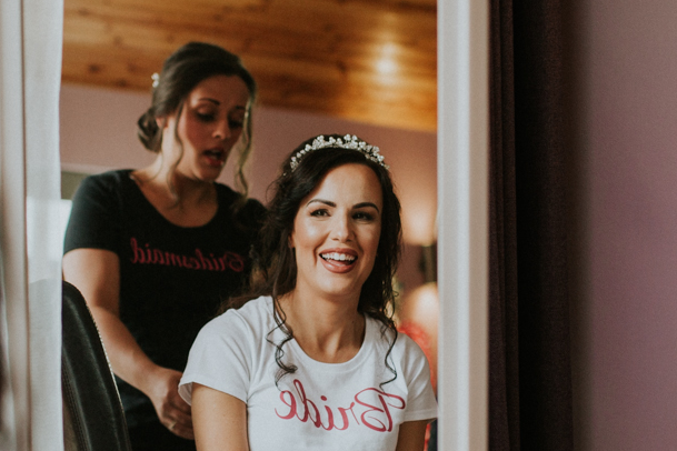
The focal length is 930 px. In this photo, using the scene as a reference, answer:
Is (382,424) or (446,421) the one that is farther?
(382,424)

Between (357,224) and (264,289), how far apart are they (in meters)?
0.16

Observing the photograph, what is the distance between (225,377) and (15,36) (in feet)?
1.54

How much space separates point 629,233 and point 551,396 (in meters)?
0.34

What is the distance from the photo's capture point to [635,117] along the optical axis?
1.77 metres

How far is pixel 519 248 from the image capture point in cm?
171

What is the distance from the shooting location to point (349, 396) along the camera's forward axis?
3.90ft

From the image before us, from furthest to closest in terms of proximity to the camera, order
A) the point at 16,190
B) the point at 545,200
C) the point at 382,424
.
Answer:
the point at 545,200, the point at 382,424, the point at 16,190

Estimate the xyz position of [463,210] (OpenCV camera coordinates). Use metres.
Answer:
(0.13, -0.01, 1.02)

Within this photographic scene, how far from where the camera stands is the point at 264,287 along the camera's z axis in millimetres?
1248

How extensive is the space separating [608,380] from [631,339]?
9 centimetres

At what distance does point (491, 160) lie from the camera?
1.56m

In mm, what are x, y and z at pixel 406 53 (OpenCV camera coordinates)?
(109, -275, 1550)

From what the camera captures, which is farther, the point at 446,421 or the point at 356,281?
the point at 356,281

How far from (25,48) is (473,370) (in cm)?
60

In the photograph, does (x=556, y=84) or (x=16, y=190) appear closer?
(x=16, y=190)

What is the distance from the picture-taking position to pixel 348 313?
122 centimetres

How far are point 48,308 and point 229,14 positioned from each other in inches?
33.1

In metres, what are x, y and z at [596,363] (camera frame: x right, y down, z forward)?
(0.50, 0.27, 1.81)

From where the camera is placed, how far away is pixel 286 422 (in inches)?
45.8

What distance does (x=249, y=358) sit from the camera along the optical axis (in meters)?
1.18

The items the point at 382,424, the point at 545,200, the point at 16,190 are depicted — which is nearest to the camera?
the point at 16,190

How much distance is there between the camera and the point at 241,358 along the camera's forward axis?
118 centimetres
